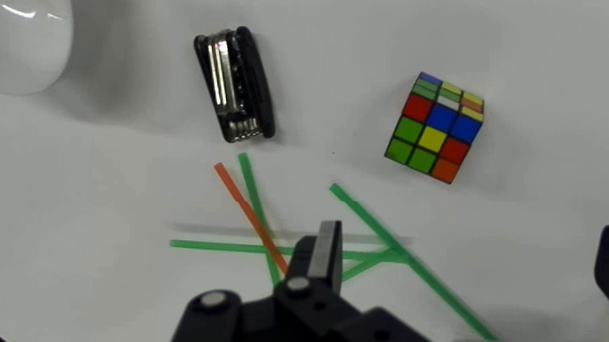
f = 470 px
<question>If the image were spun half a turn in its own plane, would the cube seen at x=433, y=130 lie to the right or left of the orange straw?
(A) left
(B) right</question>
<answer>A</answer>
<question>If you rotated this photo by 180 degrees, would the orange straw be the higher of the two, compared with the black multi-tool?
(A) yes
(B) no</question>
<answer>A</answer>
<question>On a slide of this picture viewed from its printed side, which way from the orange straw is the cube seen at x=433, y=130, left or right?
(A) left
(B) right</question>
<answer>B</answer>
